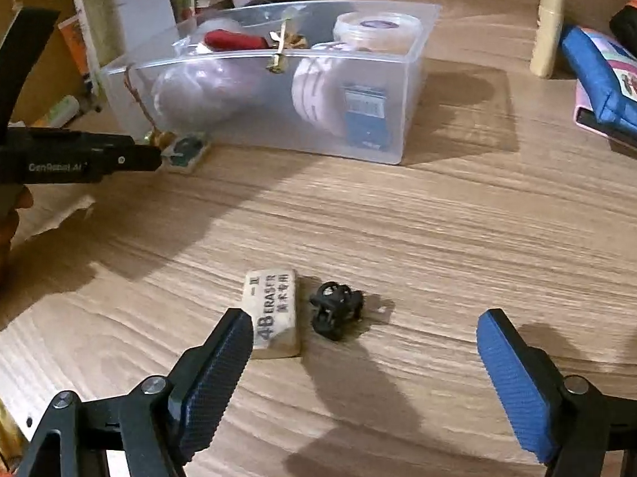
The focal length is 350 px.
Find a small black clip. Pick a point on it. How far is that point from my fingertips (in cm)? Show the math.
Where the fingertips would meet: at (366, 321), depth ~ 12.9 cm
Small black clip: at (339, 304), depth ~ 13.4 cm
Forward = object depth - fingertip depth = 13.4 - 12.9 = 0.5 cm
Right of the fingertips ~ -1.0 cm
Down from the fingertips ~ -0.6 cm
Distance = sqrt(forward**2 + right**2 + down**2) = sqrt(0.5**2 + (-1.0)**2 + (-0.6)**2) = 1.3 cm
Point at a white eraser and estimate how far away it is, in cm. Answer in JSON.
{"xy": [271, 292], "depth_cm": 14.2}
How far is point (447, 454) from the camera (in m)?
0.10
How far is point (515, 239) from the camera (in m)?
0.17
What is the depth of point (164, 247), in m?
0.17
